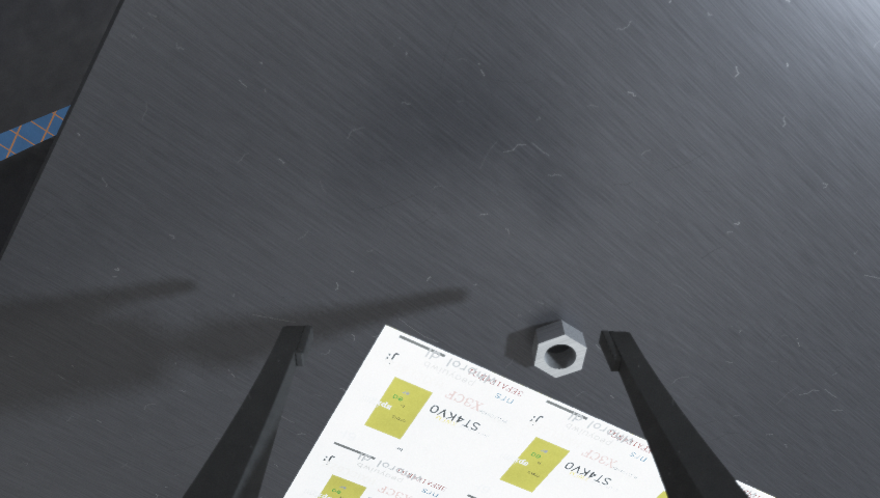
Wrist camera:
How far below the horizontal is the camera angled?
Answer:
61 deg
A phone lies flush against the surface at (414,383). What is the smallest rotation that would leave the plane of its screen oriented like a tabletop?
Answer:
0 deg
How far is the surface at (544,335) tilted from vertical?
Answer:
1 deg
